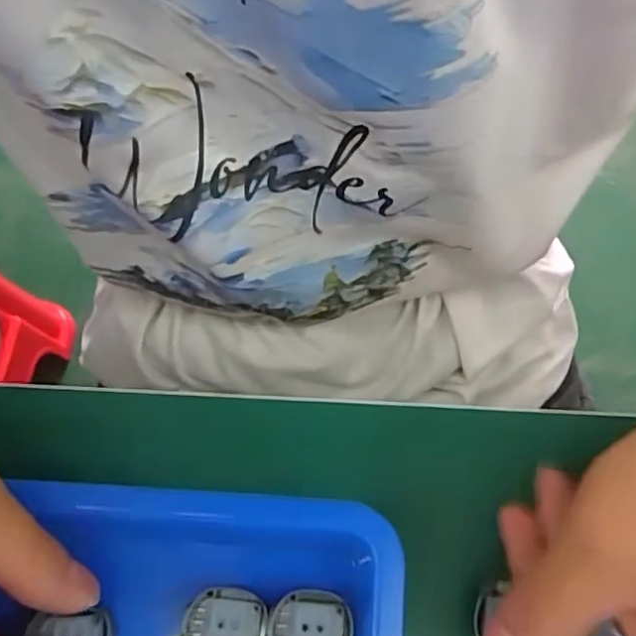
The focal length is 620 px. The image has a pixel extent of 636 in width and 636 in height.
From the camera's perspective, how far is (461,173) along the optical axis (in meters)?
0.25

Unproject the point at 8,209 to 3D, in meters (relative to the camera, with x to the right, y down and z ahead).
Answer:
(-0.518, -0.179, 1.084)

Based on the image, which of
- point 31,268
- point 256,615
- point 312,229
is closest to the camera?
point 256,615

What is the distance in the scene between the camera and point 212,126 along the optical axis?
9.70 inches

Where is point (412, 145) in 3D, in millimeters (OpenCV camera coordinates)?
(36, -64, 235)

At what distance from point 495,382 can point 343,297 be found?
12.9 cm

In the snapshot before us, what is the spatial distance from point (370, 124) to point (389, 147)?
0.01 m

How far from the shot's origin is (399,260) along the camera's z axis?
1.025 feet

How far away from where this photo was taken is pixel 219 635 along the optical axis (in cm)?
21.4

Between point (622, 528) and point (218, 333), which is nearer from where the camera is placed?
point (622, 528)

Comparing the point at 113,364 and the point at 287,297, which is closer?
the point at 287,297

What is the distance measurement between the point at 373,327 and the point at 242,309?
81mm

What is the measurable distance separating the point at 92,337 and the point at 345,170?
0.23m

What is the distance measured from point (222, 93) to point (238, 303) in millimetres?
109

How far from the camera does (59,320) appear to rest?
1.02 meters

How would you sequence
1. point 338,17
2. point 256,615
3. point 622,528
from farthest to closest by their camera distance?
point 256,615 > point 338,17 > point 622,528

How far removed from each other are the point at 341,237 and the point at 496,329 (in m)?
0.13

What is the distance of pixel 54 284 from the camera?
3.435 feet

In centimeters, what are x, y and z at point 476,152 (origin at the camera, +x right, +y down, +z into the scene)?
(6.1, -6.3, 23.9)

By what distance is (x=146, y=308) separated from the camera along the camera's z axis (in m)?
0.38

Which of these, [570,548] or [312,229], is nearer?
[570,548]

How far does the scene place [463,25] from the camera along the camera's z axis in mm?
191

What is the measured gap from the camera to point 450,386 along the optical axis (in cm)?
37.4
